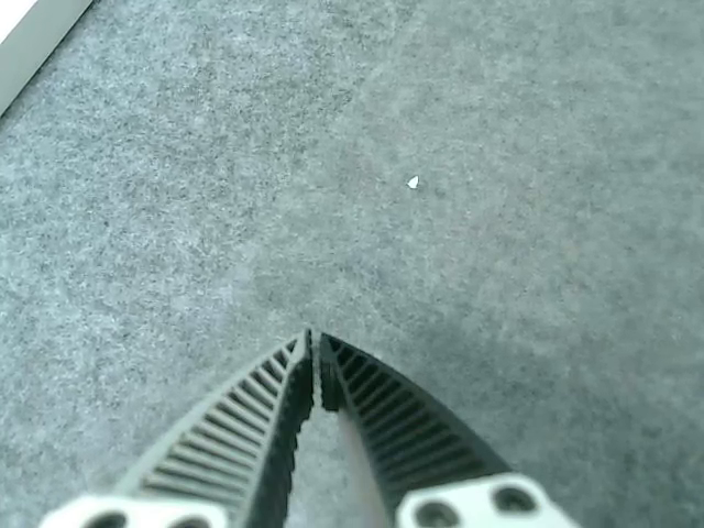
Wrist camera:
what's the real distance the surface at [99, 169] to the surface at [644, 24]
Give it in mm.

243

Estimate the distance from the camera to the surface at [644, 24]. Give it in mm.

214

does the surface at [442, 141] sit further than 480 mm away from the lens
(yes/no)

No

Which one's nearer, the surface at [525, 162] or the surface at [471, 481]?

surface at [471, 481]

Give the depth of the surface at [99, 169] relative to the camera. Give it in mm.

216

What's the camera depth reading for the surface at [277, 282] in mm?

192

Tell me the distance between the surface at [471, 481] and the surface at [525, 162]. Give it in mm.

147

